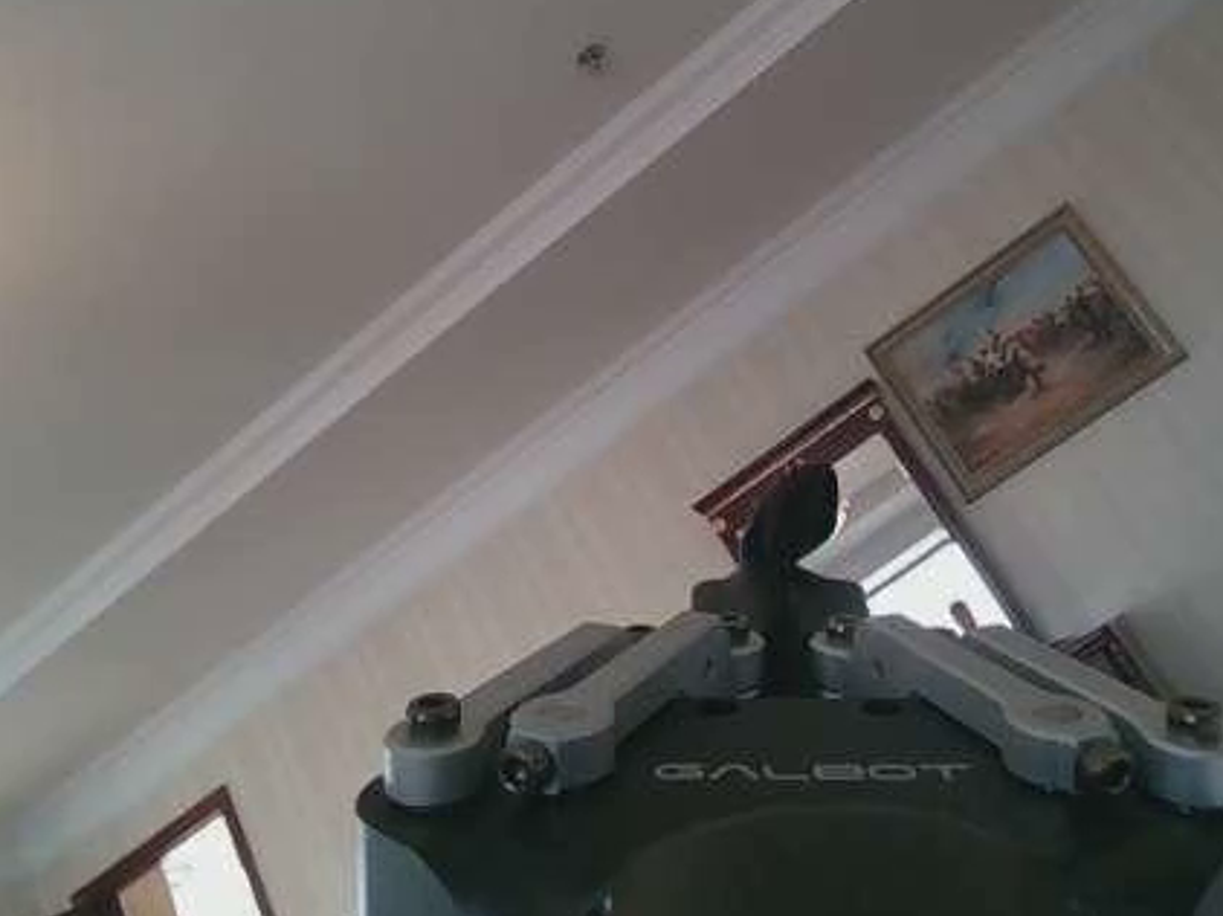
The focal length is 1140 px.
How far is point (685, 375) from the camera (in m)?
3.87
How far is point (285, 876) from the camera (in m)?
4.08
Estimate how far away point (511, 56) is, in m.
2.61
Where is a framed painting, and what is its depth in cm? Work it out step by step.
Pixel: (1021, 346)
Endpoints: (906, 437), (1126, 280)
Size in the image = √((1126 - 906)² + (437 - 280)²) = 270 px
Physical size ≈ 81.2 cm
Distance from the camera = focal length · physical size / size in the image = 1140 · 81.2 / 270 = 342.8 cm
